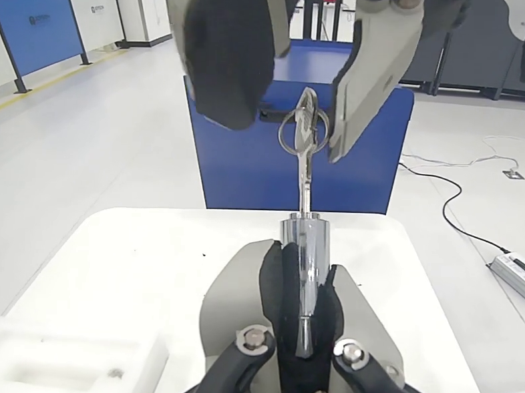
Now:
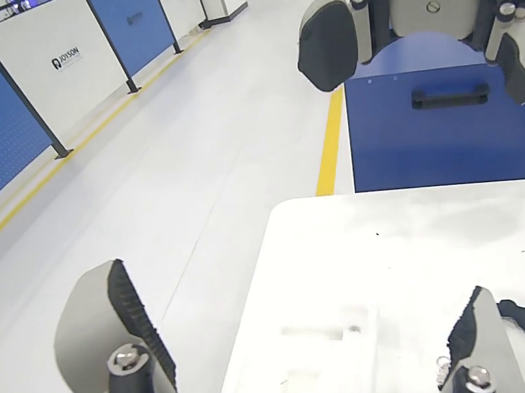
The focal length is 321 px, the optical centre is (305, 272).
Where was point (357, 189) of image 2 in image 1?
[207, 206]
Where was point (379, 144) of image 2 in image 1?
[228, 157]
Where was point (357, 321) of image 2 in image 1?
[123, 362]
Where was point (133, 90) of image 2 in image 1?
[21, 90]
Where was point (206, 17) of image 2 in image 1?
[125, 37]
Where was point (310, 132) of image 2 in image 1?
hidden
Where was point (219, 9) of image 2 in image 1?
[140, 33]
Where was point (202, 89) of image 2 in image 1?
[100, 102]
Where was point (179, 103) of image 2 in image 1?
[70, 112]
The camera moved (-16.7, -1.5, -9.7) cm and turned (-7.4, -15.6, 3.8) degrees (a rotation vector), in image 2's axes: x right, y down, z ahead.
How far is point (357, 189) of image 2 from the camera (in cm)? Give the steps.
In image 1: (207, 206)
Lens distortion: small
Corrected for the turn = (207, 206) rotated by (7.4, 15.6, -3.8) degrees = (290, 169)
Parallax in x = 290 - 357 = -67 px
Pixels from centre = 290 - 305 = -15 px
Depth = (focal length * move right - pixels from centre * move ahead) / parallax = (321 * (-16.7) - (-15) * (-9.7)) / (-67) = (-5360.7 - 145.5) / (-67) = -5506.2 / (-67) = 82.2 cm
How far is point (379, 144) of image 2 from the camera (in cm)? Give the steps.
In image 1: (228, 157)
Lens distortion: small
Corrected for the turn = (228, 157) rotated by (7.4, 15.6, -3.8) degrees = (306, 115)
Parallax in x = 306 - 379 = -73 px
Pixels from centre = 306 - 305 = 1 px
Depth = (focal length * move right - pixels from centre * move ahead) / parallax = (321 * (-16.7) - 1 * (-9.7)) / (-73) = (-5360.7 - (-9.7)) / (-73) = -5351 / (-73) = 73.3 cm
